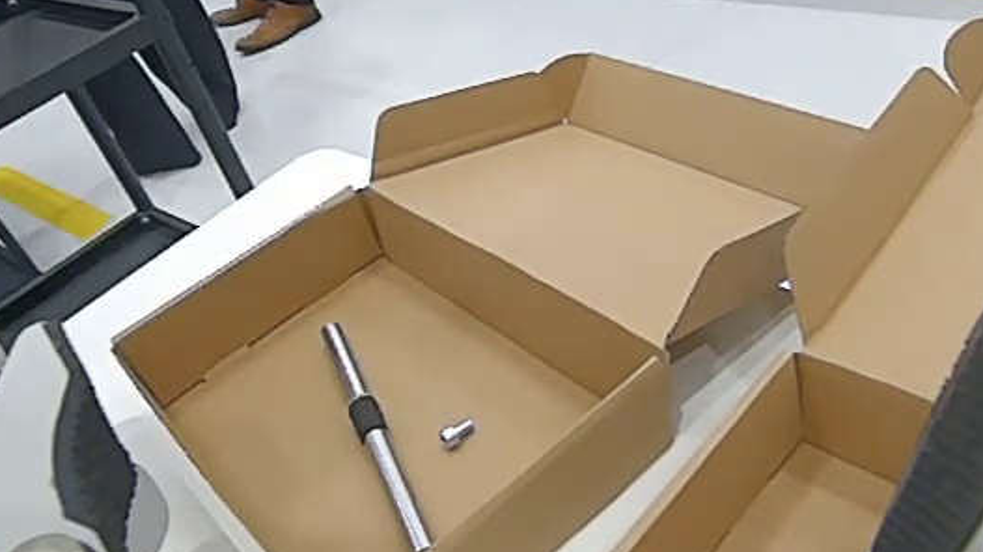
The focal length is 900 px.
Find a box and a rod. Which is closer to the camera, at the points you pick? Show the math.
Box: pixel (450, 332), depth ≈ 60.3 cm
Rod: pixel (368, 420), depth ≈ 54.3 cm
Compare the depths: 54.3 < 60.3
Closer to the camera: rod
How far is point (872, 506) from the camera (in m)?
0.437
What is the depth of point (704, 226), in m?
0.602
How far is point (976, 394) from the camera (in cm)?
9.6
